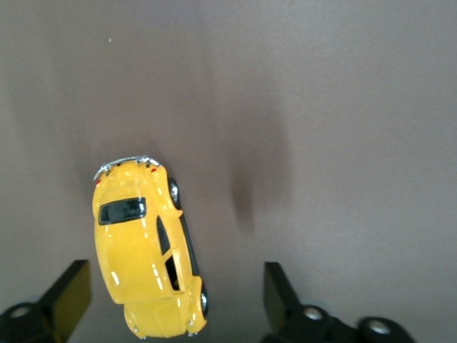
To get my fingers lined up with the car at <147, 246>, which way and how far do I move sideways? -> left 15 mm
What's the camera's distance to the car at <147, 246>? -> roughly 150 mm
